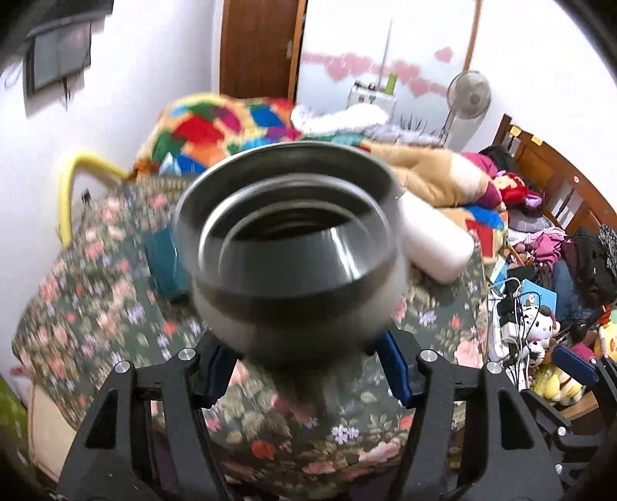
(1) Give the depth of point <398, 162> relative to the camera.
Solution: Around 67.8 cm
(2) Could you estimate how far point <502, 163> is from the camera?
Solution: Around 92.5 cm
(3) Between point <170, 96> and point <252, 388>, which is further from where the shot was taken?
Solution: Point <170, 96>
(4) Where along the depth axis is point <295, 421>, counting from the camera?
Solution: Around 19.3 cm
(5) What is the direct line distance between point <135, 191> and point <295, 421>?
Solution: Around 69.5 cm
